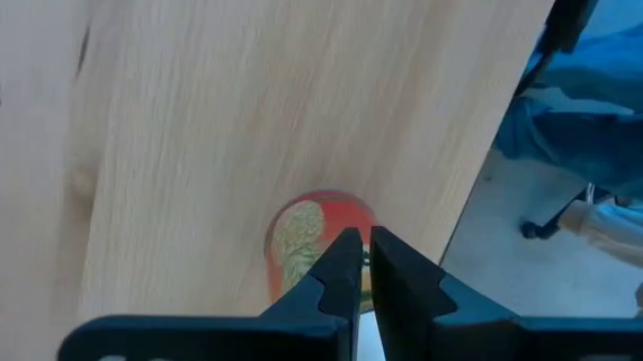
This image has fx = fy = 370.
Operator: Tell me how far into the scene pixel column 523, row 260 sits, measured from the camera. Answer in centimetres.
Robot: 125 cm
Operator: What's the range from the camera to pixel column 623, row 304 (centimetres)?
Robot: 141 cm
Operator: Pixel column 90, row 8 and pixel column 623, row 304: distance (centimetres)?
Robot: 188 cm
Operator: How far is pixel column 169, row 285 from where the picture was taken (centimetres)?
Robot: 21 cm
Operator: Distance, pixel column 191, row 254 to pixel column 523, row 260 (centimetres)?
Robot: 133 cm
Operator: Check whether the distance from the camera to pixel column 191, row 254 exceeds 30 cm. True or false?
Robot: false
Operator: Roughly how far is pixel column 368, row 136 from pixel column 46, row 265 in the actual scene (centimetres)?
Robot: 22 cm
